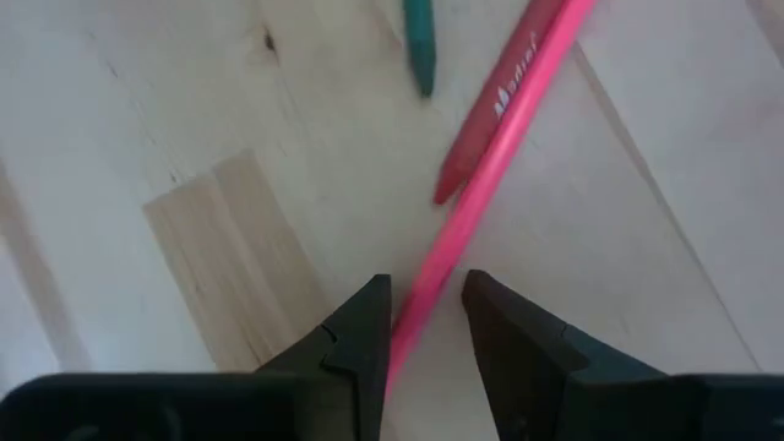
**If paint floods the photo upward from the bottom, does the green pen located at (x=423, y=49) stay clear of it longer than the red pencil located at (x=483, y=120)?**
yes

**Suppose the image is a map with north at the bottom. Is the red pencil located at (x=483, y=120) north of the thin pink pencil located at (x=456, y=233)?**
no

